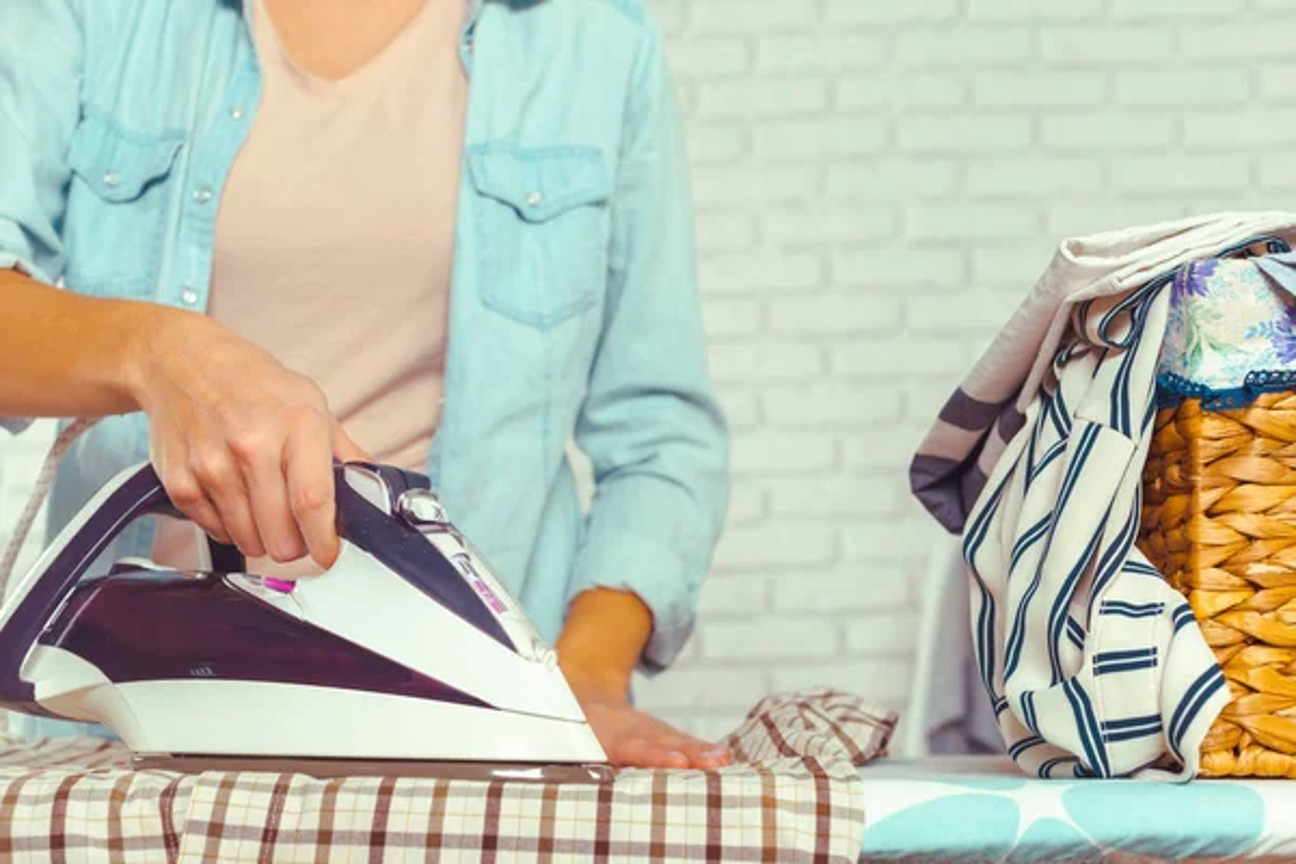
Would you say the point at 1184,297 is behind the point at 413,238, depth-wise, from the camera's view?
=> nope
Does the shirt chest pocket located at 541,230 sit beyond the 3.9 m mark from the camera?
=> nope
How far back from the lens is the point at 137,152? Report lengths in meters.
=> Estimated at 1.56 m.
